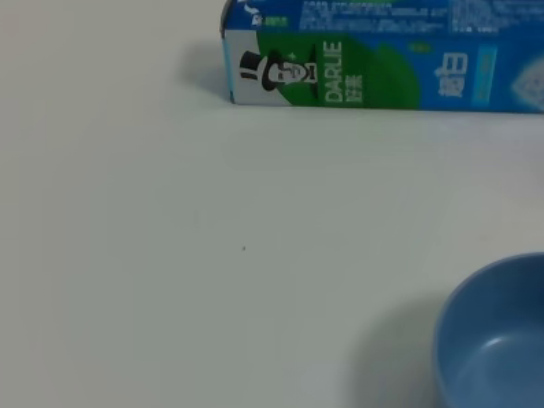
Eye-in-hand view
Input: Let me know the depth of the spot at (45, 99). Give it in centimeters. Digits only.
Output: 56.3
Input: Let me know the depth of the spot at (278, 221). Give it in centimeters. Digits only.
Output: 47.7
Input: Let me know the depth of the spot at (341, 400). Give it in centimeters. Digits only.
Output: 39.7
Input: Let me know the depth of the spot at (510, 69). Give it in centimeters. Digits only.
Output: 49.8
